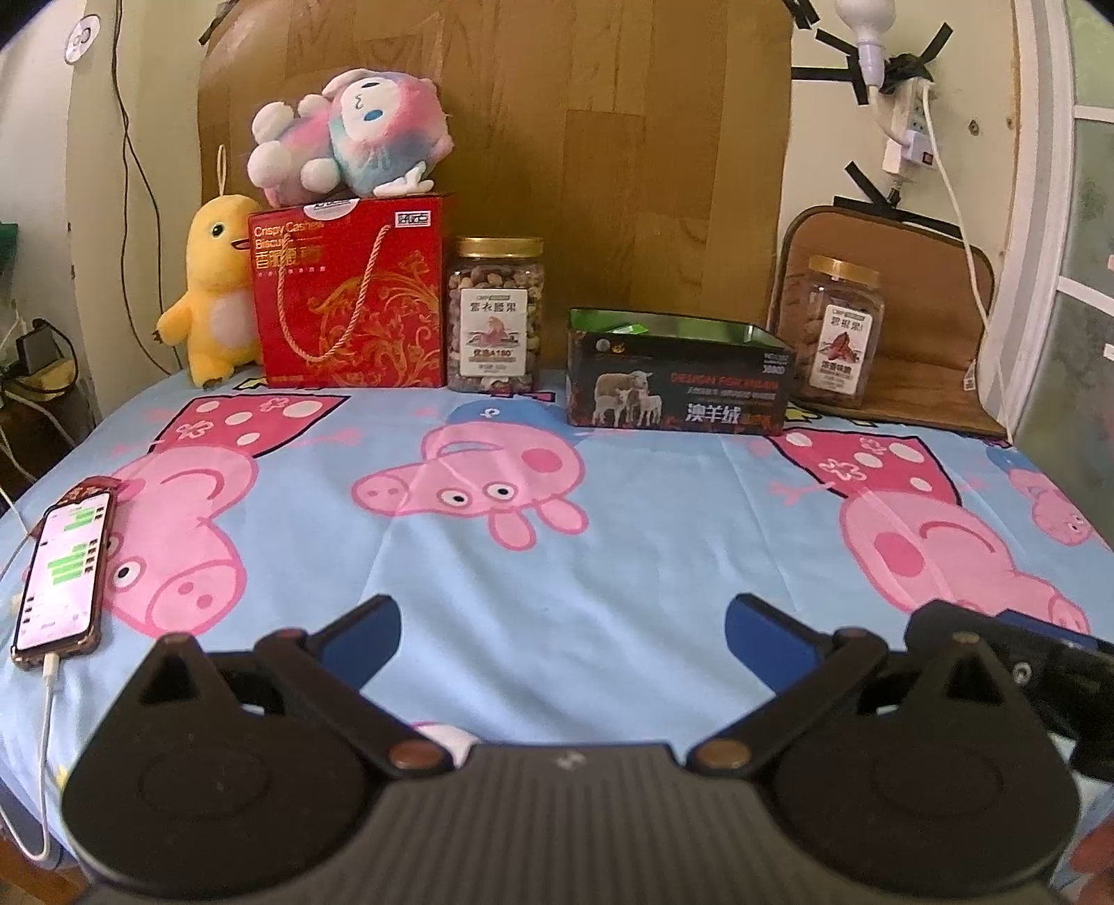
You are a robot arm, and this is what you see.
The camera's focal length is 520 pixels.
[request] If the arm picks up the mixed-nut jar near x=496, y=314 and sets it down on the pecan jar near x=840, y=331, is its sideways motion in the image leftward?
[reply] no
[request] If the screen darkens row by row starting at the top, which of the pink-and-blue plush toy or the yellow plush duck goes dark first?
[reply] the pink-and-blue plush toy
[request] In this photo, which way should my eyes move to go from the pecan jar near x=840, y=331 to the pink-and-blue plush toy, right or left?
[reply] left
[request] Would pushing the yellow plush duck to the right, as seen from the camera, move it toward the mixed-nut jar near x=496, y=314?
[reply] yes
